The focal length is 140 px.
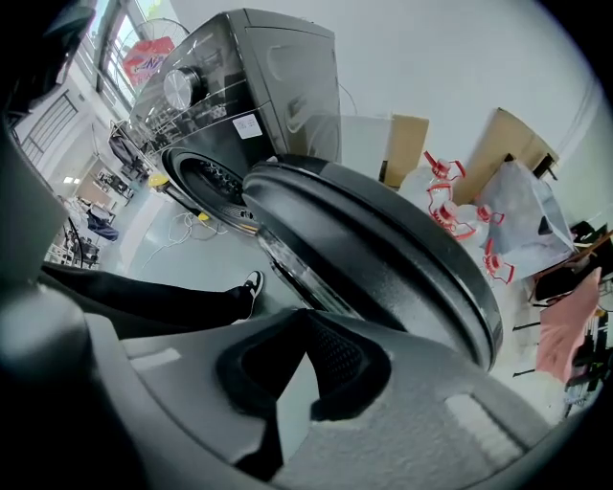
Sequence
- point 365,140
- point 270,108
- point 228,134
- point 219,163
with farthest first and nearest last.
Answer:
point 365,140, point 219,163, point 228,134, point 270,108

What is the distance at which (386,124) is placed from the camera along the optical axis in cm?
49.4

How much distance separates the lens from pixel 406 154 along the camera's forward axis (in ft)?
2.22

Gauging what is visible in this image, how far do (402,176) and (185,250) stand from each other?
1.73 metres

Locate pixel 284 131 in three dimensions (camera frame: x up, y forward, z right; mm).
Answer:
(185, 211, -36)

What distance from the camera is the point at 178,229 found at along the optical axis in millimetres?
1108

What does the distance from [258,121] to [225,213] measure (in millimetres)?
544

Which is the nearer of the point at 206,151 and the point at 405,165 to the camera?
the point at 206,151

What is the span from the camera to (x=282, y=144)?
21.8cm

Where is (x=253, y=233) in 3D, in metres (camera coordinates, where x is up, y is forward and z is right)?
(0.031, 0.622, -0.235)

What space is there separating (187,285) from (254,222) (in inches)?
32.33

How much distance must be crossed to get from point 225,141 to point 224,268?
865mm

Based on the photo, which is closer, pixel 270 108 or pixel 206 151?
pixel 270 108

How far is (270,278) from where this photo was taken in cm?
80.4

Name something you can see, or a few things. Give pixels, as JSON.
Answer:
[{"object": "door", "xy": [383, 250]}]

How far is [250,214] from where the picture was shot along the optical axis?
1.902 ft

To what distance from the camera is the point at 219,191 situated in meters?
0.60

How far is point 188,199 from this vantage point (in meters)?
0.81
